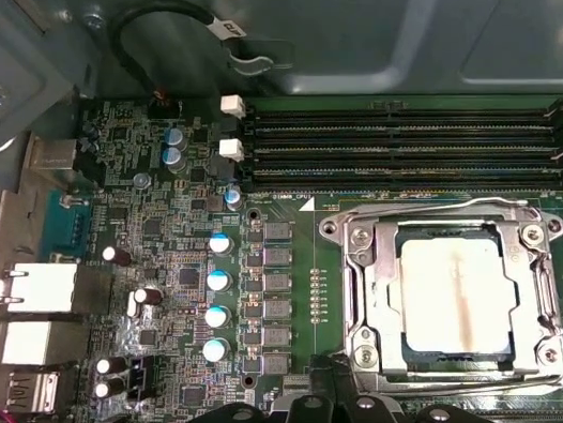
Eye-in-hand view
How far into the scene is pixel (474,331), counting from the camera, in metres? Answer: Pixel (474,331) lies at roughly 0.155 m from the camera.
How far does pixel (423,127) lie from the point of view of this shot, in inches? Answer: Seen from the camera, pixel (423,127) lies at a depth of 7.3 in.
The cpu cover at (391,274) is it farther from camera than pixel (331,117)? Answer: nope
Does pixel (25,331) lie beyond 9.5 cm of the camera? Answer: yep
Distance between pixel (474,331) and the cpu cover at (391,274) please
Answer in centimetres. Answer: The direct distance between pixel (474,331) and the cpu cover at (391,274) works out to 3.7 cm.
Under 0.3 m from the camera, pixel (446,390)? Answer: yep
